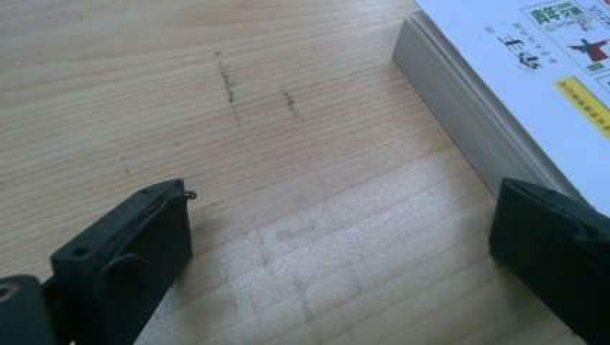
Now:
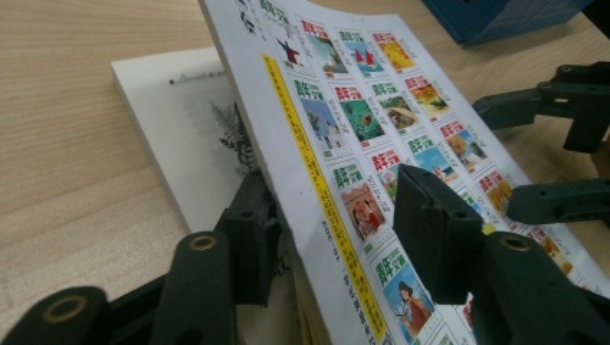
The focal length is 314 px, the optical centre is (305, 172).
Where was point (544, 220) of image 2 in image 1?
out of view
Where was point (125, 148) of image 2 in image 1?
[423, 127]
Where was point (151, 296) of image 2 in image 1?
on the gripper
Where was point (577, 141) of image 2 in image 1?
out of view
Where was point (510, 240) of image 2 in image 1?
on the gripper
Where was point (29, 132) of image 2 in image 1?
[334, 115]
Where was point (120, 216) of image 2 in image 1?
[438, 201]
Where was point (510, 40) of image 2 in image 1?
out of view
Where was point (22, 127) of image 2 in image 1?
[327, 110]
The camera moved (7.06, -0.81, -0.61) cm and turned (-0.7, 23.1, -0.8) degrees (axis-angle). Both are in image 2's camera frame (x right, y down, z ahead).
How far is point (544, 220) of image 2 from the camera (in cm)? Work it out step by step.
In image 1: out of view, so can't triangulate
Estimated depth ≈ 16.1 cm
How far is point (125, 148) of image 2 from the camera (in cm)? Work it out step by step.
In image 1: (423, 127)
Lens distortion: small
With the camera's turn undone = (423, 127) rotated by (0.7, -23.1, 0.8) degrees = (292, 127)
Parallax in x = 292 - 125 = 167 px
Pixels from centre = 292 - 305 = -13 px
Depth = (focal length · move right - pixels from centre · move ahead) / parallax = (314 · 7.06 - (-13) · (-0.61)) / 167 = (2216.84 - 7.93) / 167 = 2208.91 / 167 = 13.2 cm
